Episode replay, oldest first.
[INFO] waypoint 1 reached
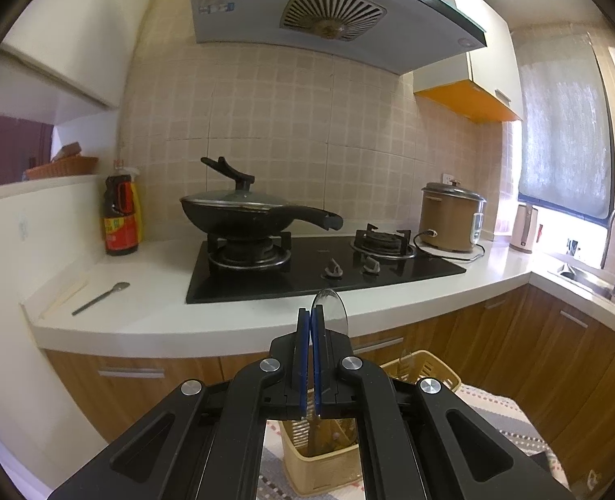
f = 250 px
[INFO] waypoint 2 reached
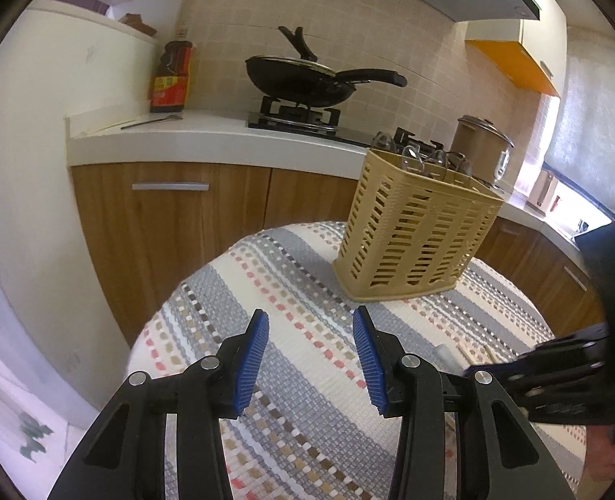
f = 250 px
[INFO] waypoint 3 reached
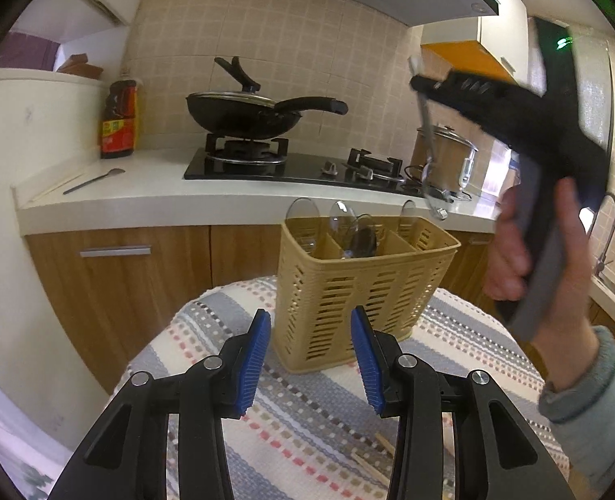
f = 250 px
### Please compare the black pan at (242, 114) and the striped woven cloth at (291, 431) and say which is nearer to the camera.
the striped woven cloth

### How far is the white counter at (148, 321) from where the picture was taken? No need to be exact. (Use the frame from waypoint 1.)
13 inches

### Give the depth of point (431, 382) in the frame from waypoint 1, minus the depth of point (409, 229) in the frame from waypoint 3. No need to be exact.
-9 inches

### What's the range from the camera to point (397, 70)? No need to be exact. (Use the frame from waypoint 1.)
34 inches

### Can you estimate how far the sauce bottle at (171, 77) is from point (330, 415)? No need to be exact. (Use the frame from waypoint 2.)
33 inches

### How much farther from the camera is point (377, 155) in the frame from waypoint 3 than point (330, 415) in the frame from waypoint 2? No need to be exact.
36 inches

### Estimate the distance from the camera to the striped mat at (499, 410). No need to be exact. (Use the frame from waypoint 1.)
10 inches

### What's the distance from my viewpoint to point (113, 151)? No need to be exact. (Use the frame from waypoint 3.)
21 inches

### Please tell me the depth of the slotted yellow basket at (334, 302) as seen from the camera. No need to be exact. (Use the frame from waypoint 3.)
8 inches

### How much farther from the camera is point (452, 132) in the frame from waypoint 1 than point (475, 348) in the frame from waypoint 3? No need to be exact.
31 inches

